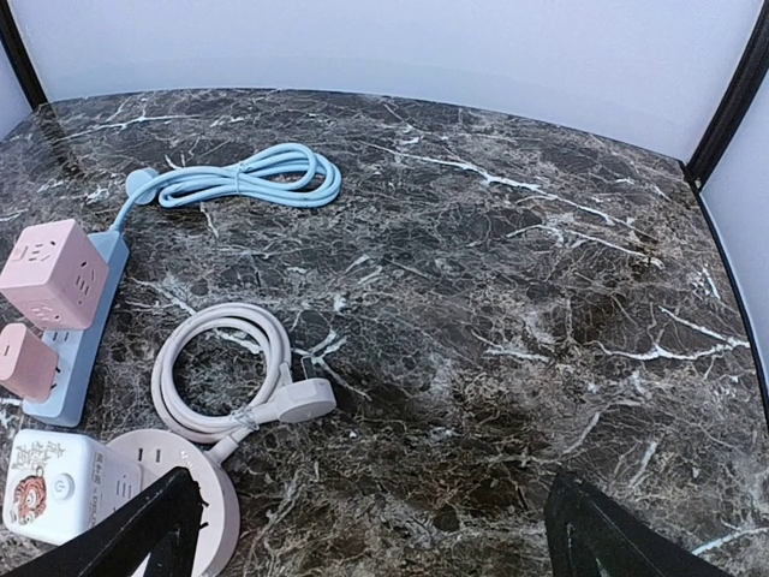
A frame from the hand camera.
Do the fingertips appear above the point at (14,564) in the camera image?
Yes.
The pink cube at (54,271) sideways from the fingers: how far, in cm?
21.1 cm to the left.
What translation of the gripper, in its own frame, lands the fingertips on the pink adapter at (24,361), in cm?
It's 23.0 cm to the left, 4.2 cm down and 9.8 cm forward.
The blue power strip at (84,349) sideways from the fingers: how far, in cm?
21.8 cm to the left.
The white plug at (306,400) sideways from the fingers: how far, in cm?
3.8 cm to the left.
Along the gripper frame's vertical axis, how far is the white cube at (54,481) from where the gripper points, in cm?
The up/down move of the end effector in its own frame that lines it up with the white cube at (54,481) is 5.3 cm down.
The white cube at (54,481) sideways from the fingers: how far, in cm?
14.9 cm to the left.
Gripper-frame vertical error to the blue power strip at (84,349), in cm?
You'd move 6.3 cm down.
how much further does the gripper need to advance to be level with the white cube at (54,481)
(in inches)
0.9 in ahead.
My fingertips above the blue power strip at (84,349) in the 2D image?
No.
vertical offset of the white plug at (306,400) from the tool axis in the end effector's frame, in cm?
In gripper coordinates, the vertical correction needed to align with the white plug at (306,400) is 6.5 cm down.
